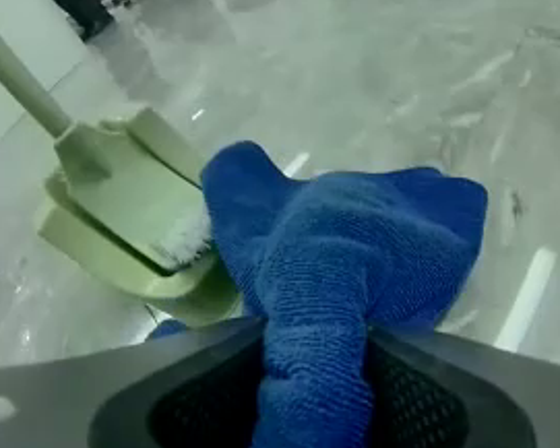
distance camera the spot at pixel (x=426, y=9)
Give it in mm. 286
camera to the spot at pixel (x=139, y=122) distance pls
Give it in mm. 164
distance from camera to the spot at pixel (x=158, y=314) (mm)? 227
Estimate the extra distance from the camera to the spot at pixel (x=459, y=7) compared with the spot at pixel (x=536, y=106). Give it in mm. 96
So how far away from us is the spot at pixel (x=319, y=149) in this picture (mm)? 239
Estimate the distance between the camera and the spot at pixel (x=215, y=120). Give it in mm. 336
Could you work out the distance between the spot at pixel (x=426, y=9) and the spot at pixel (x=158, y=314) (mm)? 415
